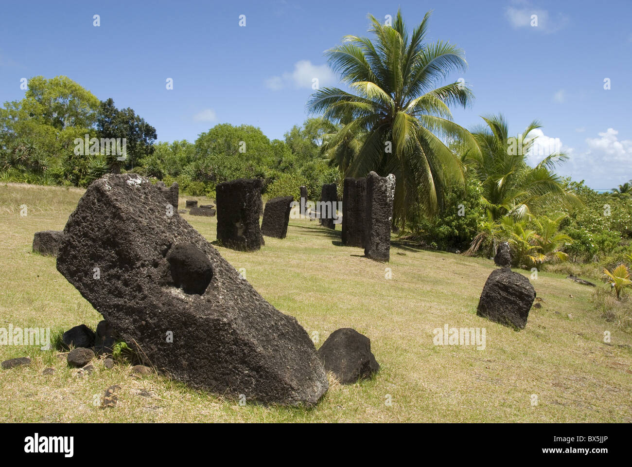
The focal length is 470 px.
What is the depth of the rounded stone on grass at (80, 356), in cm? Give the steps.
Endpoints: (67, 356), (94, 356)
Actual size ≈ 25.2 cm
Size in the image = 94 − 67 = 27 px
Depth = focal length × actual size ÷ size in the image = 470 × 25.2 ÷ 27 = 438.7 cm
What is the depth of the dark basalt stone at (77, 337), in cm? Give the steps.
Endpoints: (62, 336), (95, 336)
Actual size ≈ 33.2 cm
Size in the image = 95 − 62 = 33 px
Depth = focal length × actual size ÷ size in the image = 470 × 33.2 ÷ 33 = 472.8 cm
